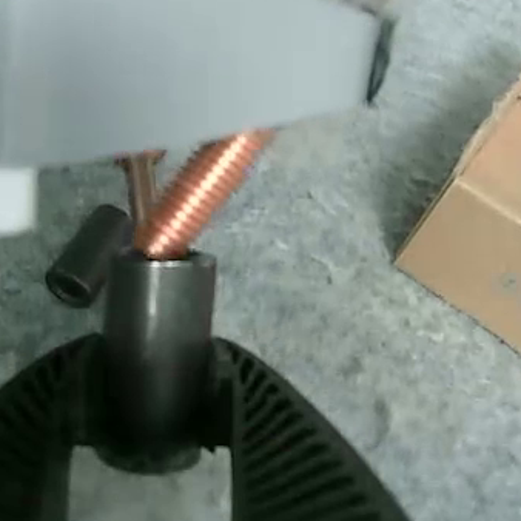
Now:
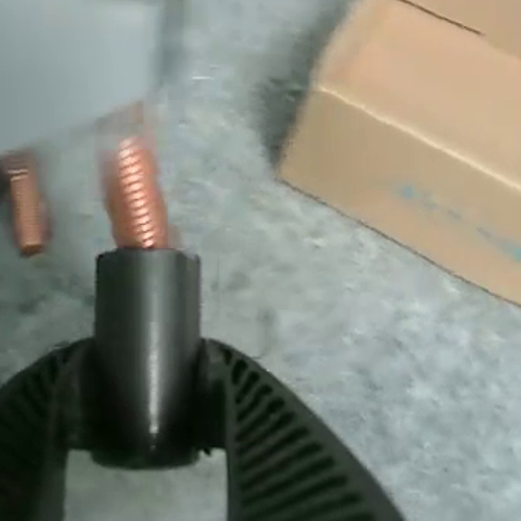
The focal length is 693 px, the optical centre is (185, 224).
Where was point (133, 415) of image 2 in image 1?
moved
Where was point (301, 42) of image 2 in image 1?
[428, 133]
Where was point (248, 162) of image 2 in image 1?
[369, 246]
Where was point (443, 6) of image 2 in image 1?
out of view
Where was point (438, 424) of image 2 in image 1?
out of view
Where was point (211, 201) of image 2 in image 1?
[329, 279]
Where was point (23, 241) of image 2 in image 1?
hidden
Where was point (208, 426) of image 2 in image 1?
on the gripper
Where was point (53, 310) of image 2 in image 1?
hidden
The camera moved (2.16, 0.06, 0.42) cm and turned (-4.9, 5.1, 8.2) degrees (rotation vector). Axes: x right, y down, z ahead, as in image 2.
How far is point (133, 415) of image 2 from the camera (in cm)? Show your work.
Match in image 1: it moved, so can't triangulate
Depth ≈ 11.1 cm
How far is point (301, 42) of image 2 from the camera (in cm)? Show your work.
Match in image 1: (428, 133)
Lens distortion: small
Without the rotation = (428, 133) rotated by (4.9, -5.1, -8.2) degrees = (345, 46)
Parallax in x = 345 - 301 = 44 px
Pixels from centre = 345 - 185 = 160 px
Depth = (focal length * move right - pixels from centre * move ahead) / parallax = (693 * 2.16 - 160 * 0.42) / 44 = (1496.88 - 67.2) / 44 = 1429.68 / 44 = 32.5 cm
